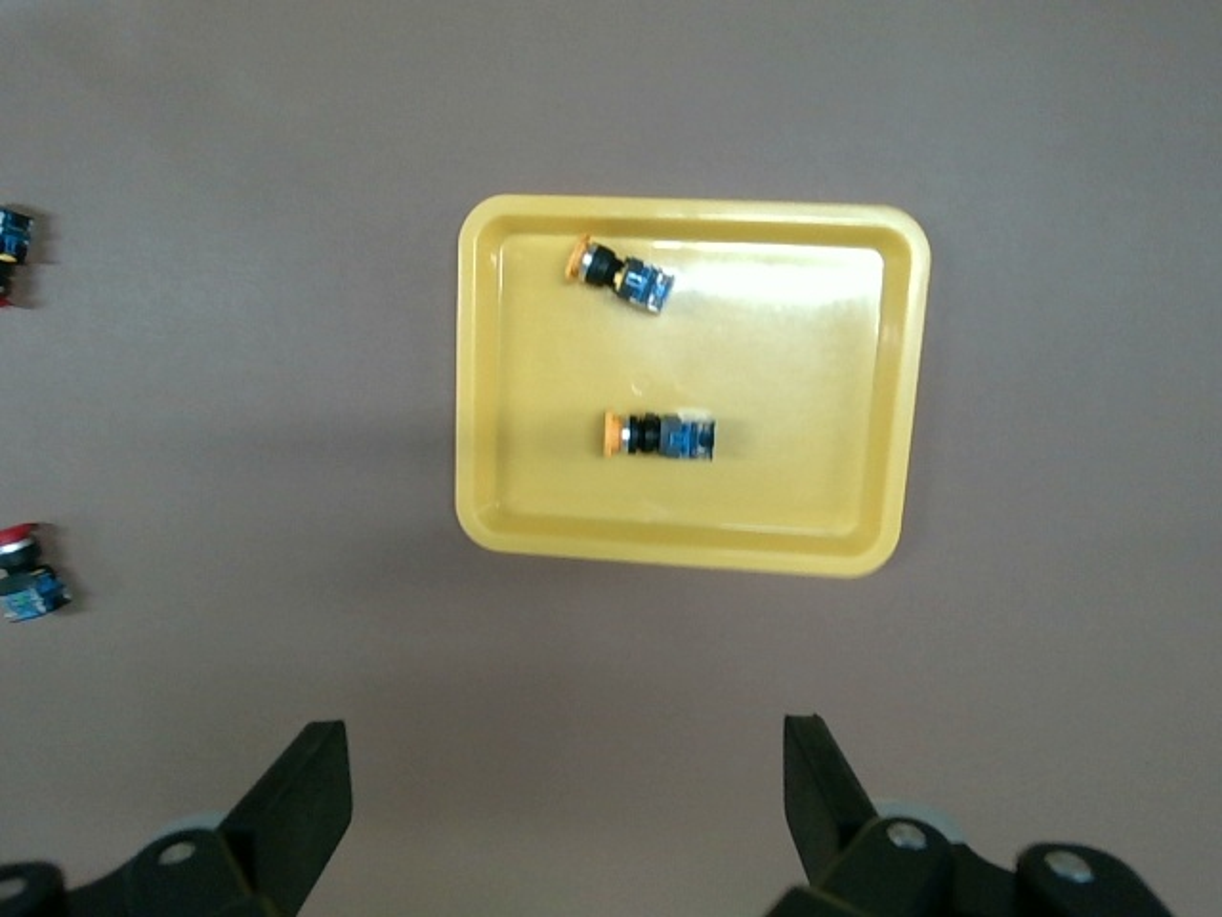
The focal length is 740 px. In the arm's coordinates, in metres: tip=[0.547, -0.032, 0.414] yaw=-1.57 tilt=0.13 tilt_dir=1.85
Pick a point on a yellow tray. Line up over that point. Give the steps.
Yellow tray: pixel (787, 333)
Where the gripper would land: (662, 457)
Offset right in the picture ~ 0.093 m
Offset up in the picture ~ 0.094 m
Picture right, in the arm's axes = (cos(yaw), sin(yaw)) = (cos(-1.57), sin(-1.57)) = (0.001, -1.000)
Picture up, in the arm's axes = (-sin(yaw), cos(yaw)) = (1.000, 0.001)
Move = offset right * picture right + offset up * picture up = 0.093 * (0.001, -1.000) + 0.094 * (1.000, 0.001) = (0.094, -0.093) m
Goal = tip + move = (0.547, -0.032) + (0.094, -0.093) = (0.641, -0.125) m
Length of the move = sqrt(0.094**2 + (-0.093)**2) = 0.132 m
Lined up to begin with (within 0.02 m)? 0.132 >= 0.02, so no
